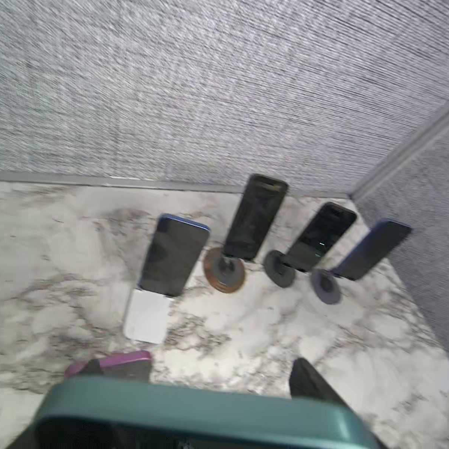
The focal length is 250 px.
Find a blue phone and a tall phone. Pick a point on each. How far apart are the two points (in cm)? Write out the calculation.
Blue phone: at (389, 232), depth: about 46.3 cm
Tall phone: at (264, 194), depth: about 40.4 cm
Difference in the image plane: about 25.3 cm
Depth difference = 46.3 - 40.4 = 5.9 cm
Total distance = sqrt(difference in the image plane^2 + depth difference^2) = sqrt(25.3^2 + 5.9^2) = 26.0 cm
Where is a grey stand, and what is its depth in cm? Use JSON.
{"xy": [324, 284], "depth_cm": 58.1}
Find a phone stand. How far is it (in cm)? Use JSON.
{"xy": [282, 273], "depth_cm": 55.8}
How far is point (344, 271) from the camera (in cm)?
53.0
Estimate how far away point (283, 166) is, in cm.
69.3
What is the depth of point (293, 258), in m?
0.501
